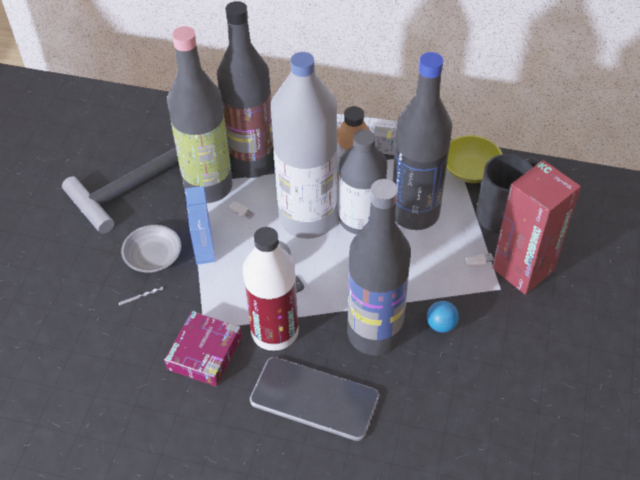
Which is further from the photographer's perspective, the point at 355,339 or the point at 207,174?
the point at 207,174

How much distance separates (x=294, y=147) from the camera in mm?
1234

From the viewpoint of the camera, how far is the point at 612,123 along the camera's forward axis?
5.835 feet

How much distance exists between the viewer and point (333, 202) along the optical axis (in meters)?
1.356

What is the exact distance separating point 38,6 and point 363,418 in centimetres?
119.0

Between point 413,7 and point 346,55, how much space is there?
0.184 metres

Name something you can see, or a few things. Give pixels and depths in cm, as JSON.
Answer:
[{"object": "box", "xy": [534, 226], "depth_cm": 121.5}, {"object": "mug", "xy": [496, 196], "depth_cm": 133.1}]

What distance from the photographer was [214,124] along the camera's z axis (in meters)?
1.313

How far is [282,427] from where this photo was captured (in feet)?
3.935

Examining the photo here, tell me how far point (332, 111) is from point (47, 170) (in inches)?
20.62

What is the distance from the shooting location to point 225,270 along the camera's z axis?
1.353m

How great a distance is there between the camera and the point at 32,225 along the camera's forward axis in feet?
4.625

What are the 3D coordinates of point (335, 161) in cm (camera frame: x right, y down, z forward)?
(2.2, -10.9, 129.6)

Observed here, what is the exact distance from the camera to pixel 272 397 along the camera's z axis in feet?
3.992

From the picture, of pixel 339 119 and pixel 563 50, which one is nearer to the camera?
pixel 339 119

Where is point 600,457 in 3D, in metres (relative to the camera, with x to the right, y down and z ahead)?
(0.353, 0.274, 1.169)

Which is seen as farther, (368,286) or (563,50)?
(563,50)

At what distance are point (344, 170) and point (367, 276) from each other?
0.229 m
